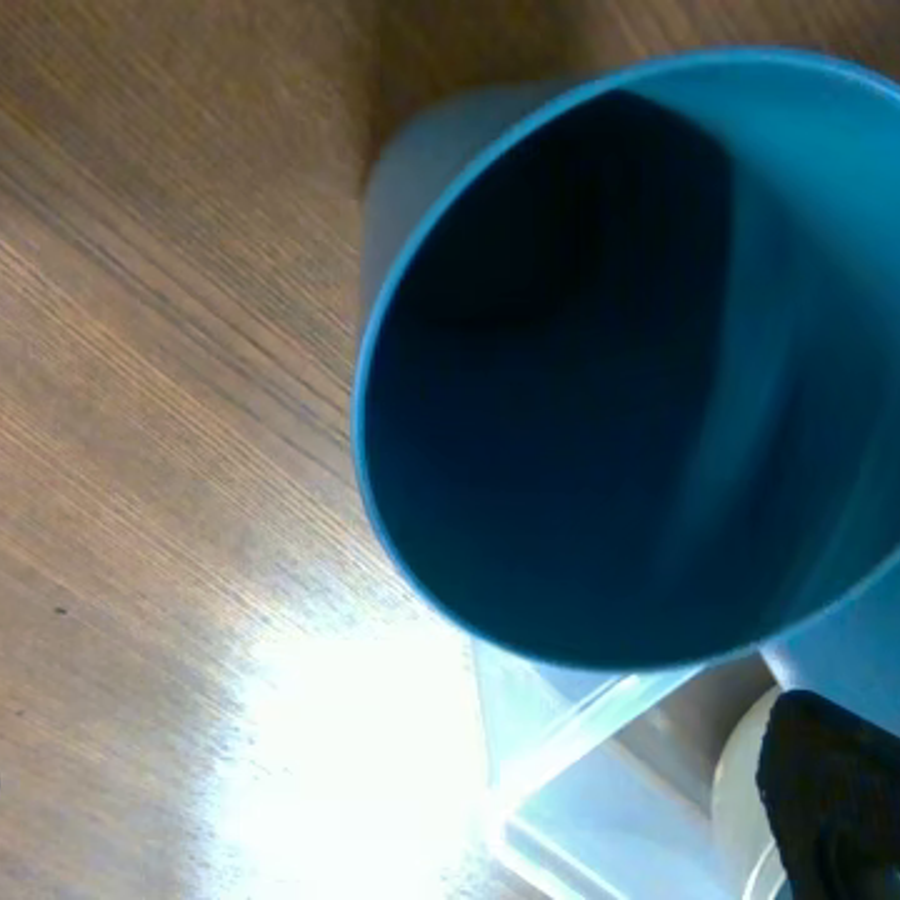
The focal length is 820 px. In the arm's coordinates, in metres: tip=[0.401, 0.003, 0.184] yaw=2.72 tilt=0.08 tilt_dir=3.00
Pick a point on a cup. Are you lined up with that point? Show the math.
Cup: pixel (678, 351)
Spot straight below the gripper: (334, 308)
Gap right in the picture: about 0.078 m
Gap up in the picture: about 0.013 m, ignoring height (the point only appears below the landing spot because of the viewpoint)
Picture right, in the arm's axes = (cos(yaw), sin(yaw)) = (cos(2.72), sin(2.72)) = (-0.912, 0.409)
Picture up, in the arm's axes = (-sin(yaw), cos(yaw)) = (-0.409, -0.912)
Move = gap right * picture right + gap up * picture up = 0.078 * (-0.912, 0.409) + 0.013 * (-0.409, -0.912) = (-0.076, 0.020) m
New position = tip + move = (0.401, 0.003) + (-0.076, 0.020) = (0.325, 0.023) m
Distance to move = sqrt((-0.076)^2 + 0.020^2) = 0.079 m
Lined up (within 0.02 m)? 0.079 >= 0.02, so no
